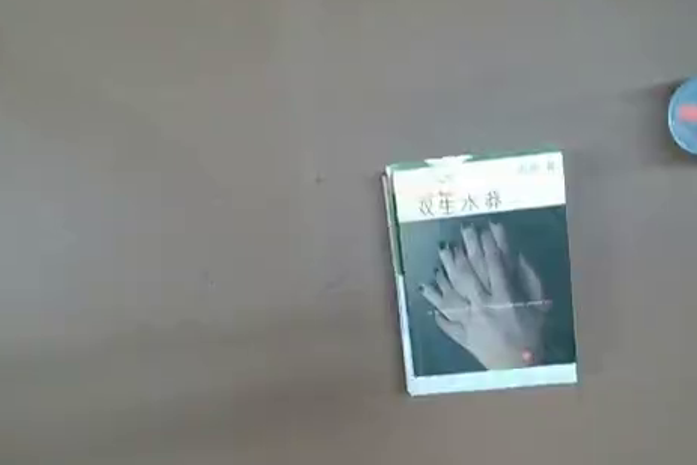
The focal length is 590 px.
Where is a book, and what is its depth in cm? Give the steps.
Pixel: (477, 223)
Edges: (471, 155), (489, 389)
Size in pixels = √((489 − 471)² + (389 − 155)²) = 235 px
True size ≈ 23.9 cm
Depth = focal length × true size / size in pixels = 590 × 23.9 / 235 = 60.0 cm
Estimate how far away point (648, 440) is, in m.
0.642
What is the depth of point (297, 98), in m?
0.627
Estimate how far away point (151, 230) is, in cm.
64.9
